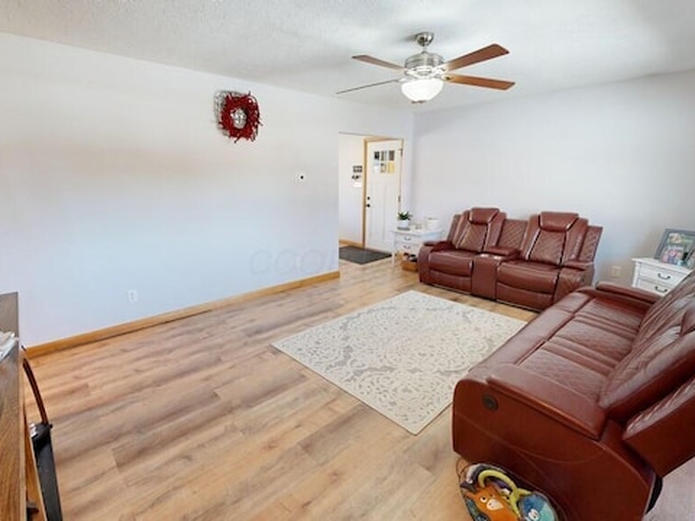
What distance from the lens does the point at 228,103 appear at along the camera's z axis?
3480 mm

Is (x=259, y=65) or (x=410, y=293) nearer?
(x=259, y=65)

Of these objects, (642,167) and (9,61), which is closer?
(9,61)

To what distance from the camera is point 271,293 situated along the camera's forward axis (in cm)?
431

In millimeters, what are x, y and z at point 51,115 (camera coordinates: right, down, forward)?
(-2241, -1099, 2626)

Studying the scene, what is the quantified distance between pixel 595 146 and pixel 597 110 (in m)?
0.38

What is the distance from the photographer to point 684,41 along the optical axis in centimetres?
263

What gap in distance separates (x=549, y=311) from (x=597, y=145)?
2544 mm

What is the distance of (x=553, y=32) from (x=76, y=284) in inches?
162

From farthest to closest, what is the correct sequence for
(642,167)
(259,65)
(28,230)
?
(642,167), (259,65), (28,230)

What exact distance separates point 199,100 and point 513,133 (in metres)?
3.77

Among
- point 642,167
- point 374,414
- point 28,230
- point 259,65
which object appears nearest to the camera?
point 374,414

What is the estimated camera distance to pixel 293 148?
416cm

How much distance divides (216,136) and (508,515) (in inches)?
144

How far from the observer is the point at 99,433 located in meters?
1.98

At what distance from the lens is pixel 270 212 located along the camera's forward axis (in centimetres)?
414

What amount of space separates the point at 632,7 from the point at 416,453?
111 inches

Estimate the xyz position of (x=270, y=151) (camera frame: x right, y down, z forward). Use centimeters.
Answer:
(-88, -123, 397)

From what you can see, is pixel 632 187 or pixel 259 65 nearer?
pixel 259 65

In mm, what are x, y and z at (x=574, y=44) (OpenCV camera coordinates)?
(1672, -1602, 2673)

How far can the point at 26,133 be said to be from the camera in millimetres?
2553

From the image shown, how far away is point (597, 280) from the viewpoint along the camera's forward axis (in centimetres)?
431

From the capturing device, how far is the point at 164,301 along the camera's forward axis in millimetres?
3473
